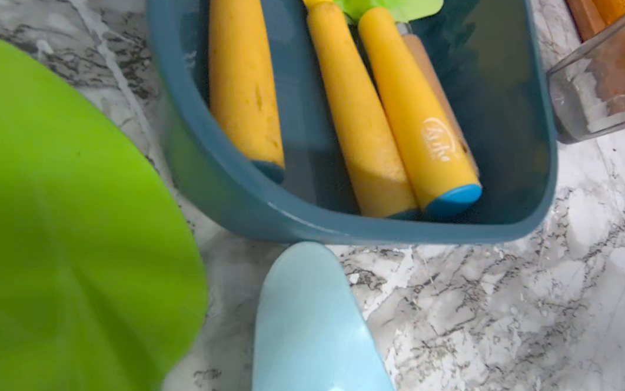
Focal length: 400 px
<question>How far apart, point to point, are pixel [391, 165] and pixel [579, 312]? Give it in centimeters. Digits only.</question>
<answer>19.9</answer>
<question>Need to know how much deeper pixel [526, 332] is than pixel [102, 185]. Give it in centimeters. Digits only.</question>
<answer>9.5</answer>
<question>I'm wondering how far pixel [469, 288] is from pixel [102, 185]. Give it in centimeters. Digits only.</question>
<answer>17.7</answer>
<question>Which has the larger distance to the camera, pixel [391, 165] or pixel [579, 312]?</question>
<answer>pixel [579, 312]</answer>
